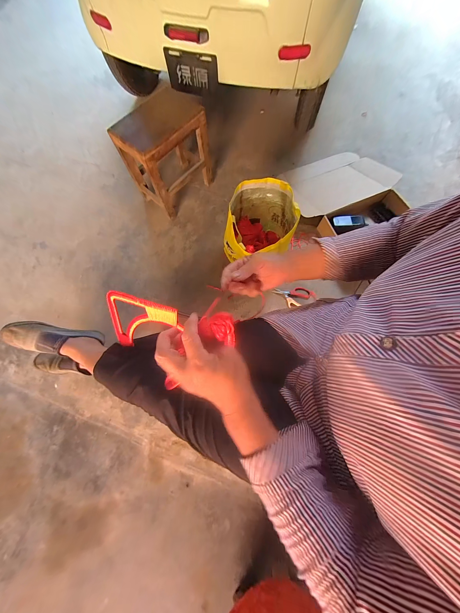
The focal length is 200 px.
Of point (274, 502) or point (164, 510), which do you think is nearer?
point (274, 502)

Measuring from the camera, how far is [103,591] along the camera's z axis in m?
0.620

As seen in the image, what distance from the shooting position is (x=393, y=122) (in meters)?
0.994

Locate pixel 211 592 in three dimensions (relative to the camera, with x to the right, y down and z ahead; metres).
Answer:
(-0.054, 0.841, 0.592)

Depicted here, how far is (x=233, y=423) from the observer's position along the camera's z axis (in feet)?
0.847

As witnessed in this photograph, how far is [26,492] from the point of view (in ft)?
2.184

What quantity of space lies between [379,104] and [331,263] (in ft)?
4.121

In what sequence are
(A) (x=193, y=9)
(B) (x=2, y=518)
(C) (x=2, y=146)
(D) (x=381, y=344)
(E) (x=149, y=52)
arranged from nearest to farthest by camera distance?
(D) (x=381, y=344) → (A) (x=193, y=9) → (B) (x=2, y=518) → (E) (x=149, y=52) → (C) (x=2, y=146)

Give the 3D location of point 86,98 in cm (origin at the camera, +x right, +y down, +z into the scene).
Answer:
(-79.5, -115.1, 111.6)

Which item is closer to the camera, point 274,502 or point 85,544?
point 274,502

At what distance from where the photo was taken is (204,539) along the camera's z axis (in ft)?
2.066

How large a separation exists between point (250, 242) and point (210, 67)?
2.041 ft

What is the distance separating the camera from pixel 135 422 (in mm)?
730

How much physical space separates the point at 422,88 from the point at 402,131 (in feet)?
0.983

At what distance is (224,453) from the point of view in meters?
0.343

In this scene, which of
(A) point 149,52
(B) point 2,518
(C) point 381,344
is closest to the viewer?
(C) point 381,344

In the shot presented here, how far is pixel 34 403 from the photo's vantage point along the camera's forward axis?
75.4 centimetres

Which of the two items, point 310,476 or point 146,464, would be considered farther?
point 146,464

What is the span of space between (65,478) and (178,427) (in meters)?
0.664

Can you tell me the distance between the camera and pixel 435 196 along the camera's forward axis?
36.91 inches

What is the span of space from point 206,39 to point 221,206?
489 millimetres

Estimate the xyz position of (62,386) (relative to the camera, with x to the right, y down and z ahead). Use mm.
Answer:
(-626, 299, 751)

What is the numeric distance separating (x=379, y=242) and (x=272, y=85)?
792mm
